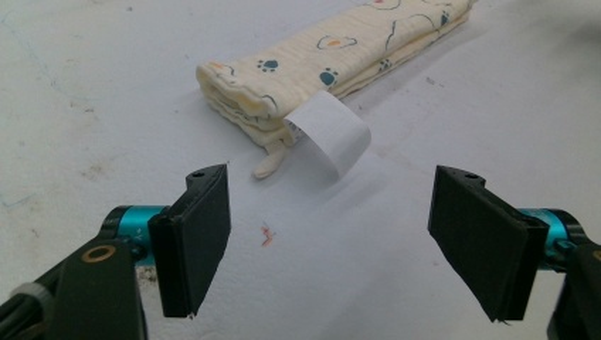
distance camera the spot at pixel <31, 29>
Round it. Answer in a sentence. -> Its depth is about 10 inches.
So how far away from us is the spot at pixel <465, 163> in this picture? Round it. Tell me briefly. -> 8 inches from the camera.
Tell me the distance from the viewpoint to the spot at pixel <129, 182>. Round it. Answer in a sentence. -> It's 7 inches away.
Is the spot at pixel <204, 129> in front of the spot at pixel <155, 189>, as seen from the camera? Return a boolean. -> false
Find the distance between the spot at pixel <329, 275> and the camera. Round it. Answer in a sentence. -> The spot at pixel <329, 275> sits about 6 inches away.
4 inches — is the spot at pixel <160, 197> closer than that to the camera? Return a boolean. -> false
